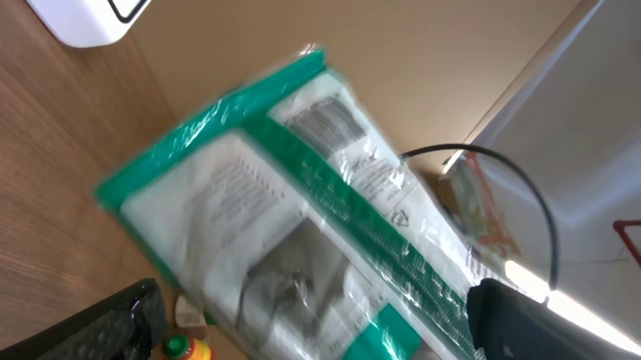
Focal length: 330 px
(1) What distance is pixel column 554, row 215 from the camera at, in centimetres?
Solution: 249.4 centimetres.
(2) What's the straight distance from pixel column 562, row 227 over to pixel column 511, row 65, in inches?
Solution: 95.6 inches.
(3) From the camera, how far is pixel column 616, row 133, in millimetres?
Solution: 1974 millimetres.
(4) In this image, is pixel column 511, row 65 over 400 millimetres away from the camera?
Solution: Yes.
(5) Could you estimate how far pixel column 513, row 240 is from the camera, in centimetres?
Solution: 232.0 centimetres.
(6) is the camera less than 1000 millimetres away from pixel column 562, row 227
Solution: No.
